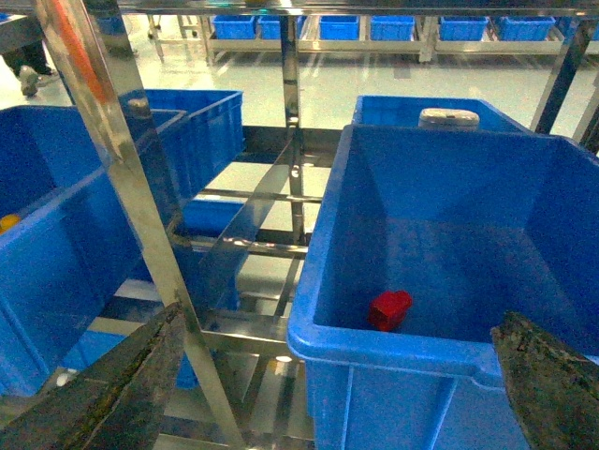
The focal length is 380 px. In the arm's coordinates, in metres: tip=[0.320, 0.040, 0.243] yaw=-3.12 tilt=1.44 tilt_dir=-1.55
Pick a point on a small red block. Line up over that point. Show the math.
Small red block: pixel (389, 307)
Going straight down, the gripper lands: below the image
Gap right in the image ≈ 0.080 m
Gap up in the image ≈ 0.239 m
Image right, in the arm's axes = (cos(yaw), sin(yaw)) = (cos(-3.12), sin(-3.12)) = (-1.000, -0.022)
Image up, in the arm's axes = (-sin(yaw), cos(yaw)) = (0.022, -1.000)
Move = gap right · image right + gap up · image up = 0.080 · (-1.000, -0.022) + 0.239 · (0.022, -1.000) = (-0.075, -0.241) m
Goal = tip + move = (0.320, 0.040) + (-0.075, -0.241) = (0.245, -0.201) m
Length of the move = √((-0.075)² + (-0.241)²) = 0.252 m
Lined up to begin with (within 0.02 m)? 0.252 ≥ 0.02, so no
